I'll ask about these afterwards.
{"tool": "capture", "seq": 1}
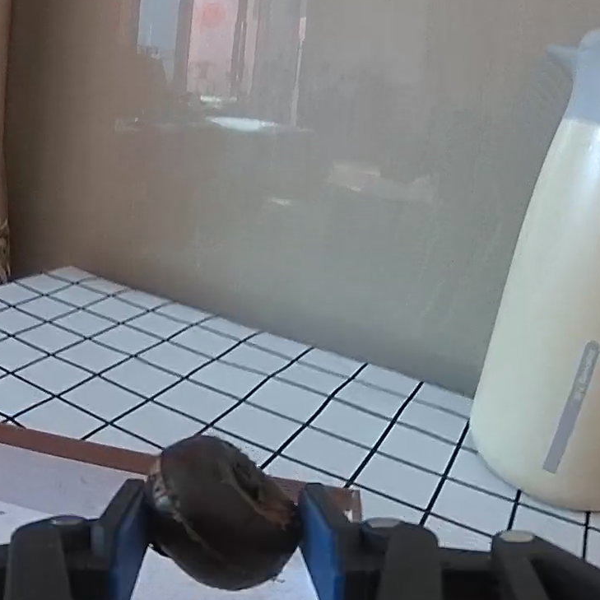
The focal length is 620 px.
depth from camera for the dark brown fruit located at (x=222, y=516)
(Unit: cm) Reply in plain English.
The depth of the dark brown fruit located at (x=222, y=516) is 12.6 cm.
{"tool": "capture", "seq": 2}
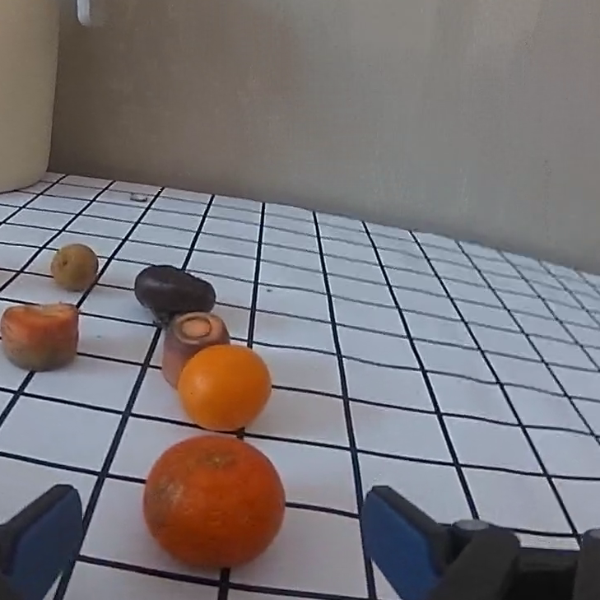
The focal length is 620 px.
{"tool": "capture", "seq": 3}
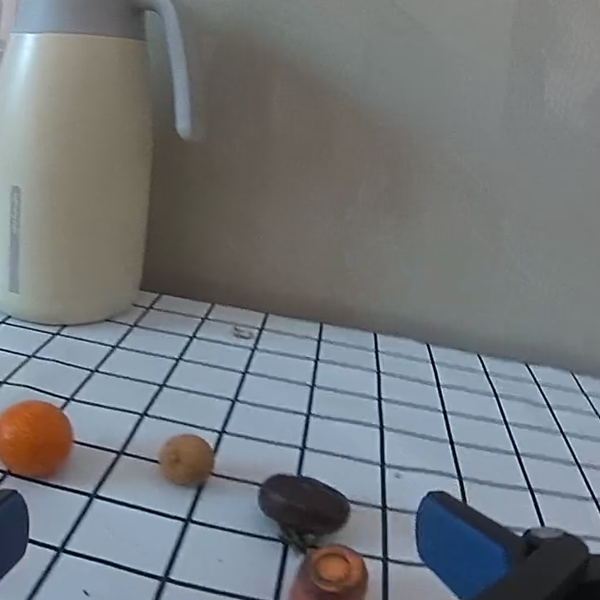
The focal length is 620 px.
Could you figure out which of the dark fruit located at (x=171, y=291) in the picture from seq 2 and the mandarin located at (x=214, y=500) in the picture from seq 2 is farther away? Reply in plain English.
Between the dark fruit located at (x=171, y=291) in the picture from seq 2 and the mandarin located at (x=214, y=500) in the picture from seq 2, the object deeper in the scene is the dark fruit.
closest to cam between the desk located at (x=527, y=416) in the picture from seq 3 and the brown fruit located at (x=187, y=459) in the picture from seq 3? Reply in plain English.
Of the desk located at (x=527, y=416) in the picture from seq 3 and the brown fruit located at (x=187, y=459) in the picture from seq 3, the camera is closer to the brown fruit.
